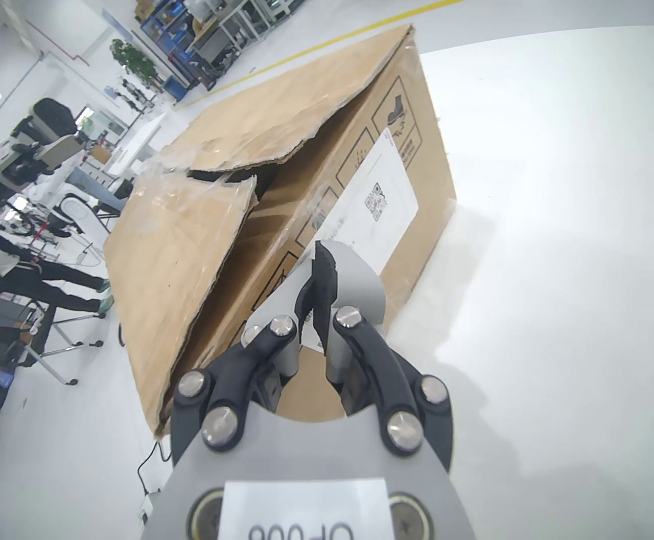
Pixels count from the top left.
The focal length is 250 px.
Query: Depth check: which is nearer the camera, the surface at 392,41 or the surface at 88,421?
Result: surface at 392,41
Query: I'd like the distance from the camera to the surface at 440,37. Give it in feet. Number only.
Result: 4.5
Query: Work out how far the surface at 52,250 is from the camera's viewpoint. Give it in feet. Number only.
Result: 14.9
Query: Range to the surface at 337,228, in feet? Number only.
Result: 0.5
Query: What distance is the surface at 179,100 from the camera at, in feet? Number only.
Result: 18.1
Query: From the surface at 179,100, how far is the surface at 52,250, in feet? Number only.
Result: 13.7
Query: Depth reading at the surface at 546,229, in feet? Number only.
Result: 0.6
